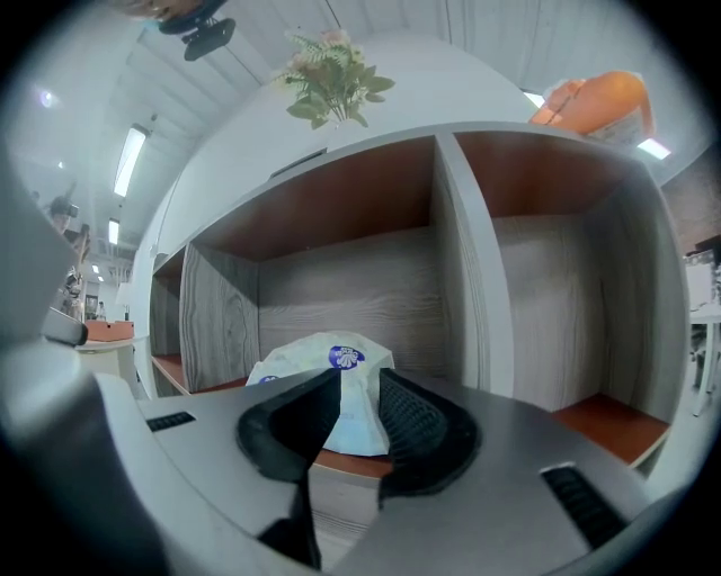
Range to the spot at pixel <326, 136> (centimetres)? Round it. 31 centimetres
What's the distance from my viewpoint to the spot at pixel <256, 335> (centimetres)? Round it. 27 centimetres
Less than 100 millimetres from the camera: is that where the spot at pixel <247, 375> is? nope
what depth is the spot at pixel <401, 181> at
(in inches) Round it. 5 inches
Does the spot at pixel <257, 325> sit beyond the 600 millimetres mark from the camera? nope
